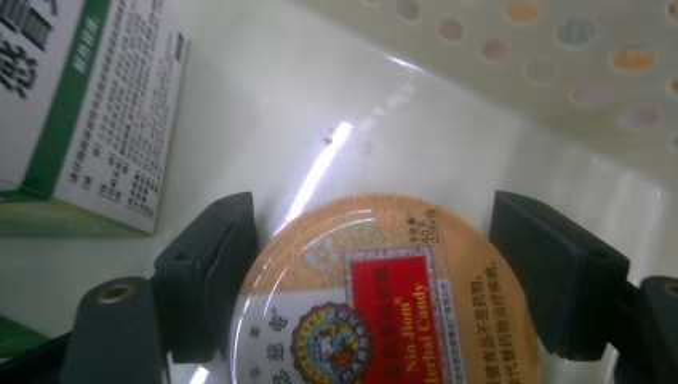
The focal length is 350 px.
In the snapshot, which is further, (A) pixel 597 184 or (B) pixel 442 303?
(A) pixel 597 184

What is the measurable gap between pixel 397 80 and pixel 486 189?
4.9 centimetres

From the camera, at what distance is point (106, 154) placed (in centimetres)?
8.3

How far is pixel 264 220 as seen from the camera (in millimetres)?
109

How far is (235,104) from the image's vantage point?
12.0 centimetres

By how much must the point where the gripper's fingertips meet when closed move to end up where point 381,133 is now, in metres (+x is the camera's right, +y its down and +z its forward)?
(0.005, -0.028, 0.005)

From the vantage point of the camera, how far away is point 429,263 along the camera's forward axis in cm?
8.2

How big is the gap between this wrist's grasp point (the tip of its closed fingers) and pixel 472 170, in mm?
38

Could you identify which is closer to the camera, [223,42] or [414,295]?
[414,295]

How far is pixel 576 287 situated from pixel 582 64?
0.07 m

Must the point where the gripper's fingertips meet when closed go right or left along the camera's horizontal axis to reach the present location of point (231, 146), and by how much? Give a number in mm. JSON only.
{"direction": "left", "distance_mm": 46}

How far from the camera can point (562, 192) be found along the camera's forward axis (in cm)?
11.4

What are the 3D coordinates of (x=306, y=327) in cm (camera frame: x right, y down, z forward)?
(-0.7, 3.0, 7.8)

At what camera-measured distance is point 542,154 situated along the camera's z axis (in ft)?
0.39

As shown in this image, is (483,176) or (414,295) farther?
(483,176)

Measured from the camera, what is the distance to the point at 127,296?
58mm

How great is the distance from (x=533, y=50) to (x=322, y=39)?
0.232 ft

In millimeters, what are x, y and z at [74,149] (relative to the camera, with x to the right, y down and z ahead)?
(-56, -9, 73)

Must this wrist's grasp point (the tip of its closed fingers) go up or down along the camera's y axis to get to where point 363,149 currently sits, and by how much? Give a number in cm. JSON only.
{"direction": "up", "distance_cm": 2.2}

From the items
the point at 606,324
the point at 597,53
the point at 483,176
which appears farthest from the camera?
the point at 483,176

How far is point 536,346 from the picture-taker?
6.8 cm

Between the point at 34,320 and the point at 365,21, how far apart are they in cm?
13.9

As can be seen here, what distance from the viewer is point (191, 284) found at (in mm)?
63

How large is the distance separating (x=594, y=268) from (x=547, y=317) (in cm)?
1.6

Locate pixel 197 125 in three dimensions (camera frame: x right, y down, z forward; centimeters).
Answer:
(-4.8, -2.3, 11.8)

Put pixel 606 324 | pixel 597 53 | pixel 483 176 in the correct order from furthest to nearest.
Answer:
pixel 483 176
pixel 597 53
pixel 606 324

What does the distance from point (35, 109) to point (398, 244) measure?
78 mm
